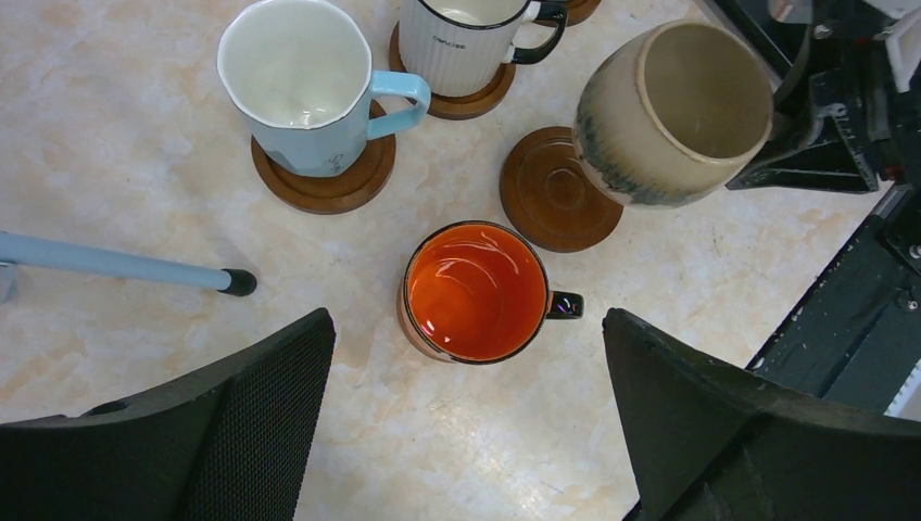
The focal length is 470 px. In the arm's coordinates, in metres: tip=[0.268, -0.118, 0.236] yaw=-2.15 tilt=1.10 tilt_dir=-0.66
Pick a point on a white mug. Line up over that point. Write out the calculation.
White mug: at (455, 32)
Going straight down, the gripper lands at: (436, 342)
Gap right in the image ≈ 0.007 m
Gap up in the image ≈ 0.199 m
Image right, in the arm's axes = (cos(yaw), sin(yaw)) = (cos(-2.15), sin(-2.15)) = (-0.547, -0.837)
Image up, in the arm's axes = (-sin(yaw), cos(yaw)) = (0.837, -0.547)
Move = gap right × image right + gap up × image up = 0.007 × (-0.547, -0.837) + 0.199 × (0.837, -0.547) = (0.163, -0.115) m
Target = tip + move = (0.268, -0.118) + (0.163, -0.115) = (0.431, -0.233) m
Length of the move = √(0.163² + (-0.115)²) = 0.199 m
Lined up already (within 0.02 m)? 0.199 ≥ 0.02, so no
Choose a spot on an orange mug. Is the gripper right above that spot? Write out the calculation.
Orange mug: at (478, 303)
Going straight down, the gripper lands at: (436, 342)
Gap right in the image ≈ 0.037 m
Gap up in the image ≈ 0.034 m
Image right, in the arm's axes = (cos(yaw), sin(yaw)) = (cos(-2.15), sin(-2.15)) = (-0.547, -0.837)
Image up, in the arm's axes = (-sin(yaw), cos(yaw)) = (0.837, -0.547)
Move = gap right × image right + gap up × image up = 0.037 × (-0.547, -0.837) + 0.034 × (0.837, -0.547) = (0.008, -0.050) m
Target = tip + move = (0.268, -0.118) + (0.008, -0.050) = (0.276, -0.168) m
Length of the move = √(0.008² + (-0.050)²) = 0.051 m
Lined up (within 0.02 m)? 0.051 ≥ 0.02, so no
